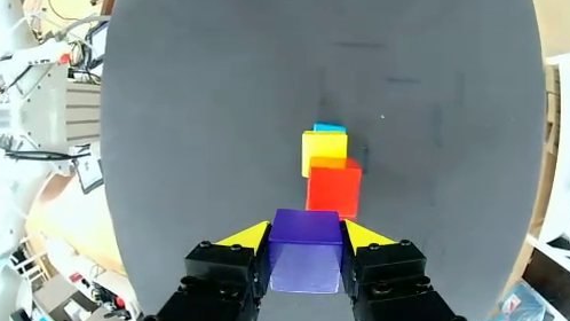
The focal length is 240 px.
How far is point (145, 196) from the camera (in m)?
0.266
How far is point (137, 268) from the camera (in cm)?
28.3
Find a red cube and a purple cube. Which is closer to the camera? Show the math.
Red cube: pixel (333, 184), depth ≈ 13.5 cm
Purple cube: pixel (305, 239), depth ≈ 9.2 cm
Comparison: 9.2 < 13.5
Closer: purple cube
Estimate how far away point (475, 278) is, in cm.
26.3
